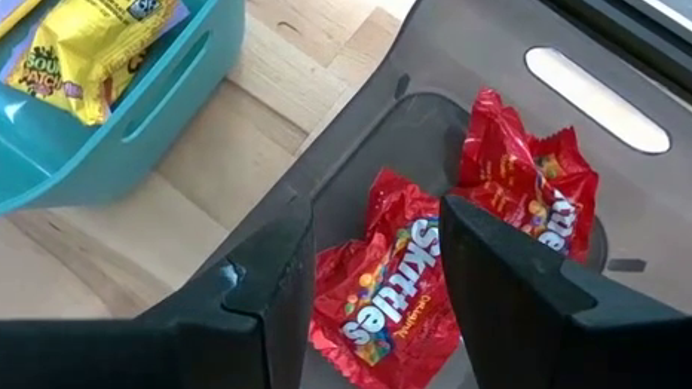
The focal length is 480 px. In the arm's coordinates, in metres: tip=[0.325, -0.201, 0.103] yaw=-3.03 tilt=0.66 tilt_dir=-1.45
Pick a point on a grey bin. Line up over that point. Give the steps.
Grey bin: pixel (643, 193)
Going straight down, the gripper lands at: (370, 253)
Gap right in the image: about 0.109 m
Gap up in the image: about 0.022 m
Image right, in the arm's axes = (cos(yaw), sin(yaw)) = (cos(-3.03), sin(-3.03)) = (-0.994, -0.111)
Image up, in the arm's axes = (-sin(yaw), cos(yaw)) = (0.111, -0.994)
Move = gap right * image right + gap up * image up = 0.109 * (-0.994, -0.111) + 0.022 * (0.111, -0.994) = (-0.106, -0.034) m
New position = tip + move = (0.325, -0.201) + (-0.106, -0.034) = (0.219, -0.235) m
Length of the move = sqrt((-0.106)^2 + (-0.034)^2) = 0.111 m
Lined up before the move (within 0.02 m)? 0.111 >= 0.02, so no
